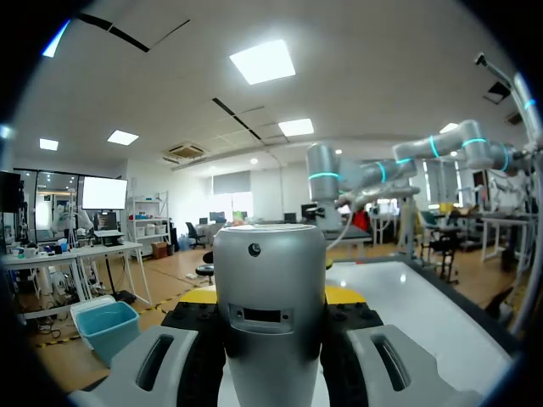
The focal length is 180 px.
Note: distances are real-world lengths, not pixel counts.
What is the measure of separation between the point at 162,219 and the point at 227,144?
103.27 inches

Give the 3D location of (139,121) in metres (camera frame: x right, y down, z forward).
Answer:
(-2.292, -1.485, 2.103)

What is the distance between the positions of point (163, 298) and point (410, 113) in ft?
15.644

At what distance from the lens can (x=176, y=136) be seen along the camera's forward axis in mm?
3019

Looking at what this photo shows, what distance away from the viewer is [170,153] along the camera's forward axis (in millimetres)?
3793

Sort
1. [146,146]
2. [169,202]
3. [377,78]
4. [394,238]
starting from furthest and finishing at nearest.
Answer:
[169,202] > [394,238] > [146,146] > [377,78]

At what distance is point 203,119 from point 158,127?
0.885m

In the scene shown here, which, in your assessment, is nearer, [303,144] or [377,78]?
[377,78]

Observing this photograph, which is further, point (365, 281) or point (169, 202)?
point (169, 202)

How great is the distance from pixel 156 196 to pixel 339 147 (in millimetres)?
5095

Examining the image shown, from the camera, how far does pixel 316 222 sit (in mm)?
544

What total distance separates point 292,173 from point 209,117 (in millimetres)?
3139

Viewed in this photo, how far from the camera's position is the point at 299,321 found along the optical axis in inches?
2.54

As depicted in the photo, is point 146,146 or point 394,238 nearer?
point 146,146

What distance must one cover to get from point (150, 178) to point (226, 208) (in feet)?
8.439

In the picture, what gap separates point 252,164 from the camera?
5.130 meters

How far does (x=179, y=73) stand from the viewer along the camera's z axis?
1.400 m

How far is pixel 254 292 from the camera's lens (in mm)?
65

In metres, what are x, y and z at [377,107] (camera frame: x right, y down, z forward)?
(1.706, -1.714, 2.289)

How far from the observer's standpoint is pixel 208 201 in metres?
6.001

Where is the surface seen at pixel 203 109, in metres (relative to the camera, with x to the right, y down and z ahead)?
(-1.122, -1.548, 2.310)

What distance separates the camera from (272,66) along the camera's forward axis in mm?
1520

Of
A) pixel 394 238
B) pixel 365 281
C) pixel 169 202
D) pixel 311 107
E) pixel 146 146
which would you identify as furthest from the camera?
pixel 169 202
